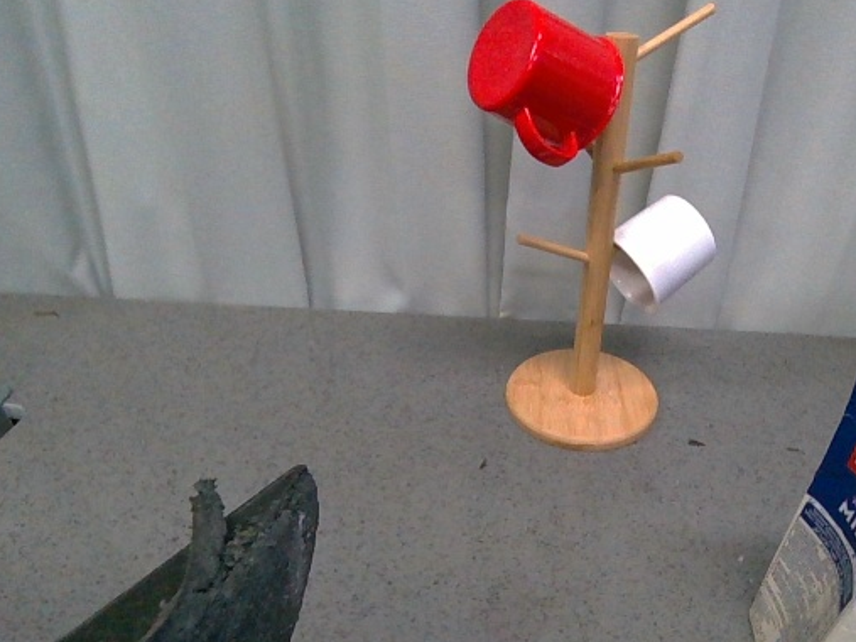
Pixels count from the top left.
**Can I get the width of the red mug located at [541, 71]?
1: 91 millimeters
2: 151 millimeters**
1

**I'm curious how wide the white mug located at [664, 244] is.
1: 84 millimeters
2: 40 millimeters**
1

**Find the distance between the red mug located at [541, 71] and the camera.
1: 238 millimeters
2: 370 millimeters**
2

